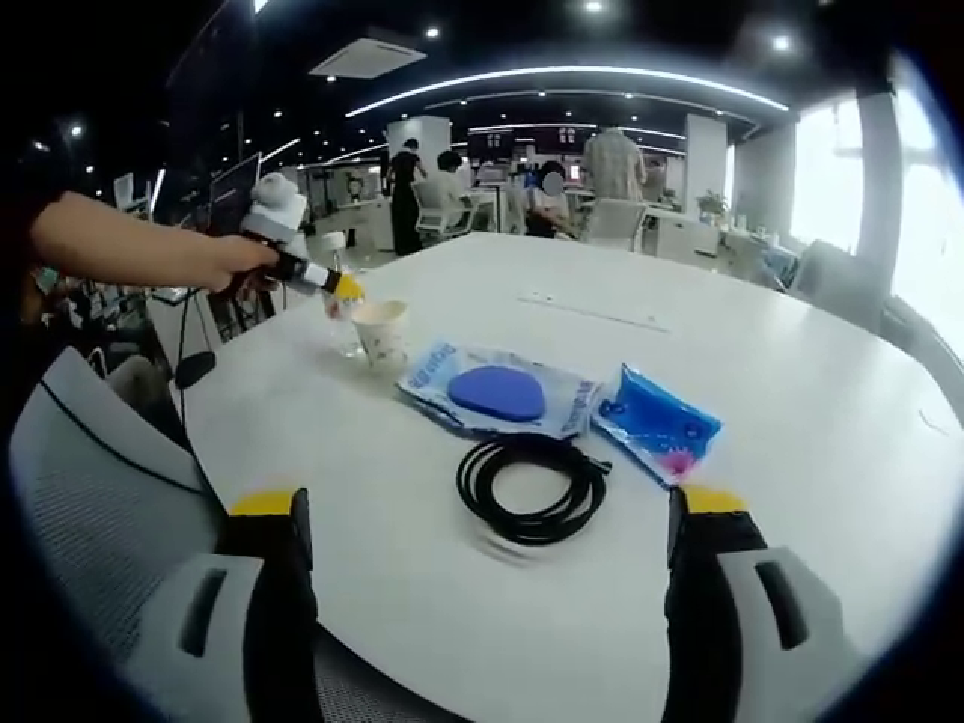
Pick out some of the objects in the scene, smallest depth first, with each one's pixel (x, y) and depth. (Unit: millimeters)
1. coiled black cable: [586, 493], 234 mm
2. blue tissue packet: [668, 436], 268 mm
3. blue tissue packet: [570, 398], 331 mm
4. paper cup: [380, 327], 353 mm
5. white office chair: [612, 223], 2256 mm
6. green potted plant: [713, 207], 2471 mm
7. white office chair: [690, 241], 2481 mm
8. gray mesh chair: [434, 217], 2882 mm
9. white office chair: [436, 220], 2888 mm
10. white cabinet: [371, 223], 4369 mm

